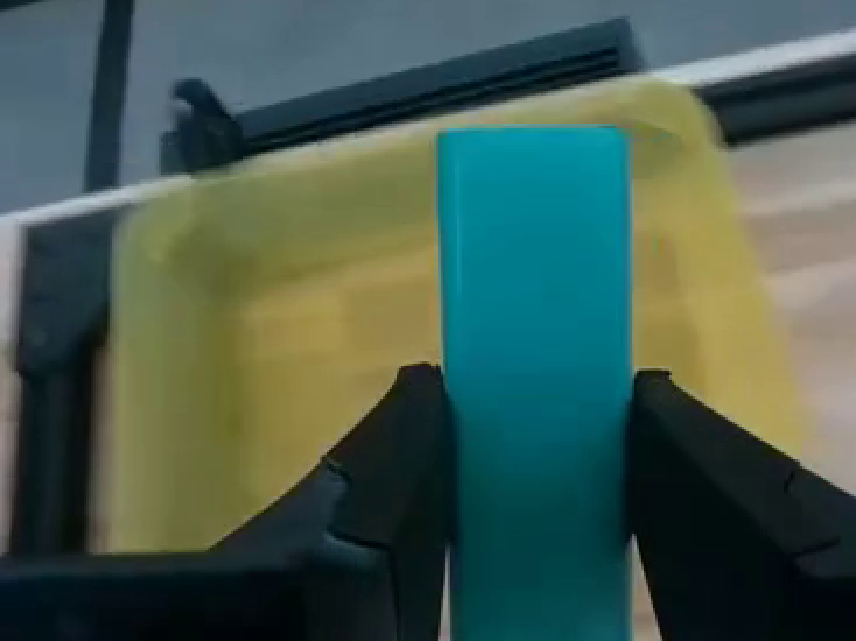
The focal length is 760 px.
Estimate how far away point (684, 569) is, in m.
0.077
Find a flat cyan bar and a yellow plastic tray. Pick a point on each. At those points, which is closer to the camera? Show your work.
Flat cyan bar: pixel (532, 332), depth: about 9.3 cm
Yellow plastic tray: pixel (281, 311), depth: about 29.4 cm
Comparison: 9.3 < 29.4
Closer to the camera: flat cyan bar
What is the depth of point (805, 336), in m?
0.258
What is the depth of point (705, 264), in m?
0.273
